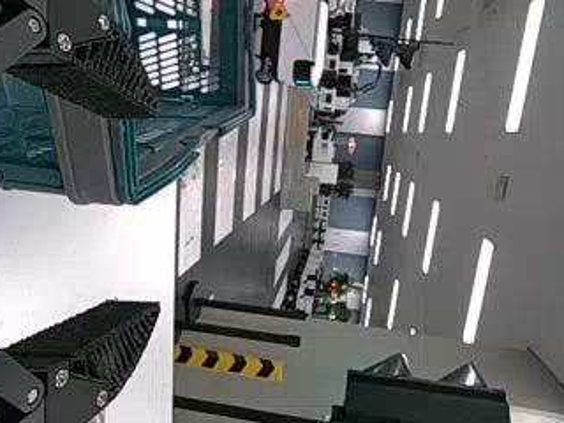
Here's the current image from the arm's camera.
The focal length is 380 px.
Question: Which is nearer to us in this shot, the point at (489, 96) or the point at (445, 351)?
Answer: point at (445, 351)

Question: Which has the larger distance to the camera, the point at (527, 90) or the point at (4, 342)?
Answer: point at (527, 90)

Question: What's the camera depth reading for the point at (541, 122)? (Unit: feet) Just the number.
Answer: 11

Question: How distant is the point at (541, 122) from the point at (53, 222)? (Unit: feet) Just the number.
Answer: 13

Question: Distance from camera: which is greater, the point at (53, 222) or the point at (11, 126)?
Answer: point at (53, 222)

